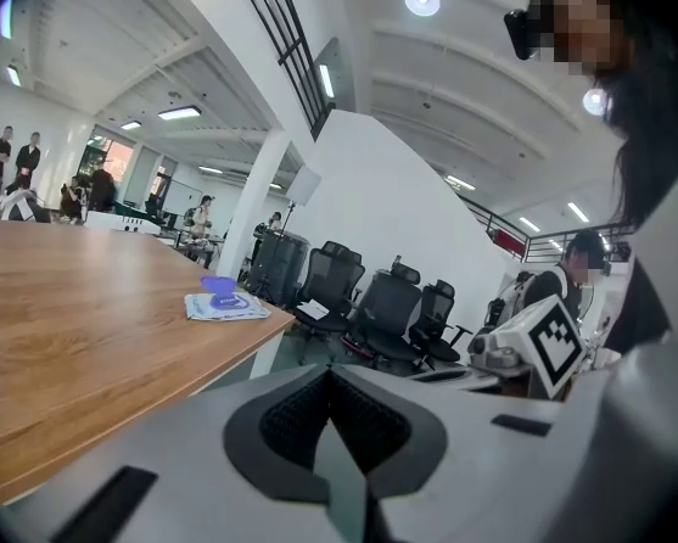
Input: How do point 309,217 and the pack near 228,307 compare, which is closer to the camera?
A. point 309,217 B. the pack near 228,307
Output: B. the pack near 228,307
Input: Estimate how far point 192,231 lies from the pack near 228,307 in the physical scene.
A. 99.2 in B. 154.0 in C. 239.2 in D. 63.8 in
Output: B. 154.0 in
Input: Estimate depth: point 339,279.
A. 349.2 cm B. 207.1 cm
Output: B. 207.1 cm
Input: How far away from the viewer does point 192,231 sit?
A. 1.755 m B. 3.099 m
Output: B. 3.099 m
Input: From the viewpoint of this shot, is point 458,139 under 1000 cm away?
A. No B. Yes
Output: B. Yes
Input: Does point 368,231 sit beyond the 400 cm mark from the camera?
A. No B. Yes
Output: A. No
